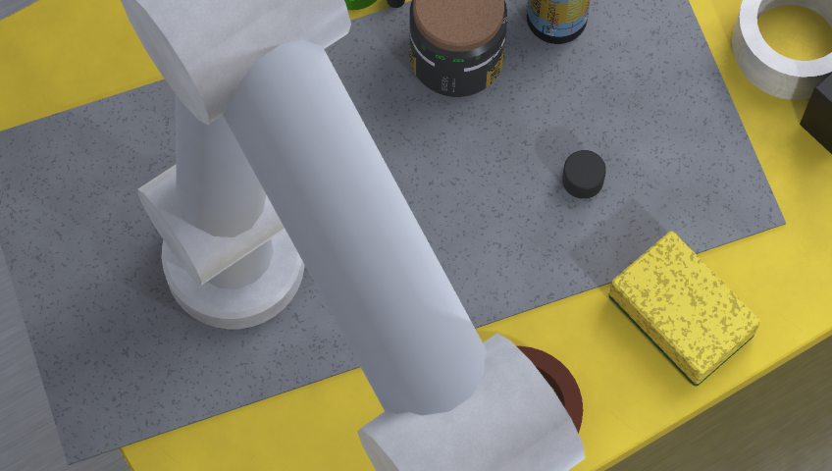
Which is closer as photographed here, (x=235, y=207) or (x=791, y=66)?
(x=235, y=207)

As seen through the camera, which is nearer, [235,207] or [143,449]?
[235,207]

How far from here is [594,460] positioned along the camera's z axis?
70.11 inches

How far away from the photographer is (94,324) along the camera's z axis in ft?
5.966

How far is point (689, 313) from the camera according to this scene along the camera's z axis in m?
1.782

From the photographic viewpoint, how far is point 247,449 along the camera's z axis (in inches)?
70.25

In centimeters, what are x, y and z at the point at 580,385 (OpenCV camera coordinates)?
(13.5, 12.3, 180.3)

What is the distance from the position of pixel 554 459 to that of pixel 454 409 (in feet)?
0.210

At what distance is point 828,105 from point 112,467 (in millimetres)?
1154

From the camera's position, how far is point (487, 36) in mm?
1797

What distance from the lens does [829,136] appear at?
1.852 m

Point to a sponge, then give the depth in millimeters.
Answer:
(683,308), 1783 millimeters

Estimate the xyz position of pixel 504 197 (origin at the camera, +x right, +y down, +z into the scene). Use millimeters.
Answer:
(75, -32, 1857)

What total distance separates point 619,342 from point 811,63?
0.945 feet

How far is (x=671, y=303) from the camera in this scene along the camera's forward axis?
178.5 cm

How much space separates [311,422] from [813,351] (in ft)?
3.492

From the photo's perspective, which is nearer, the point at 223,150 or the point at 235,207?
the point at 223,150

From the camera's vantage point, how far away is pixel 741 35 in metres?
1.865
